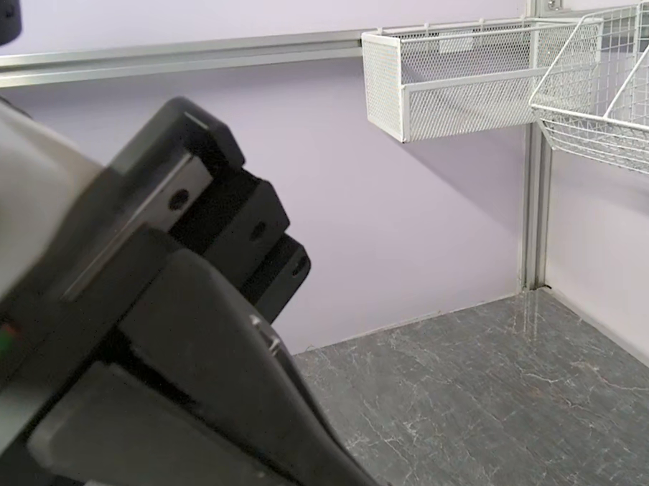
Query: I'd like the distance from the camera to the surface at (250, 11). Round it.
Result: It's about 65 centimetres away.
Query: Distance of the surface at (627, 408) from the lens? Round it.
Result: It's 49 centimetres away.
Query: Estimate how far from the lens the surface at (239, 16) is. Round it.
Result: 65 centimetres from the camera.
